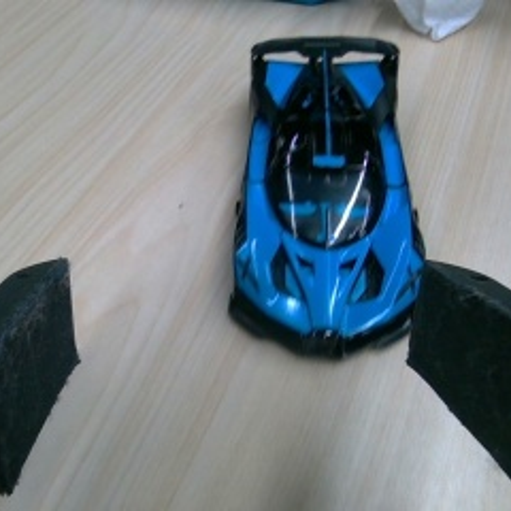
The width across the toy car works out to 6.3 cm.
